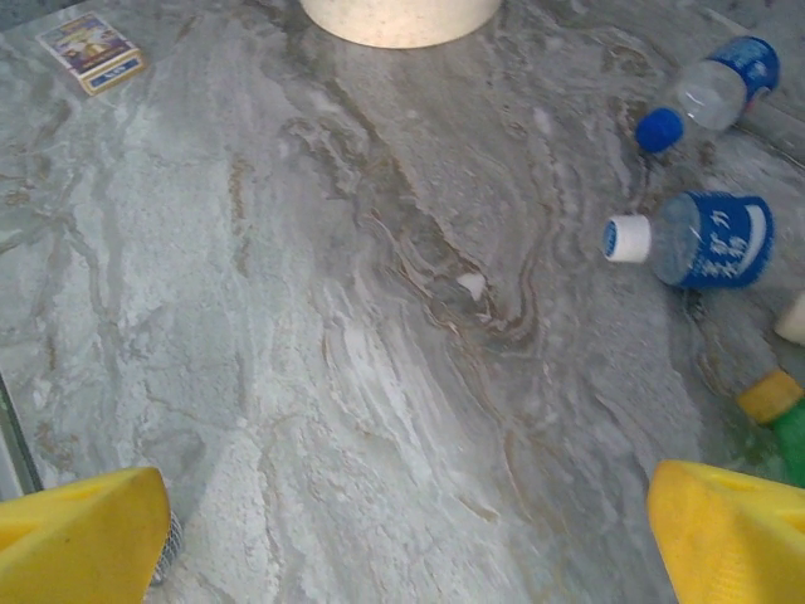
Which has less clearance from the photo's top edge, the blue-capped bottle at (706,100) or the green bottle at (772,402)?
1: the blue-capped bottle 2: the green bottle

1

To move the blue-capped bottle at (706,100) to the centre of the picture, should it be slid left or right?
1: right 2: left

2

Is the blue-capped bottle at (706,100) lost if only the left half of the frame is kept?
1: yes 2: no

1

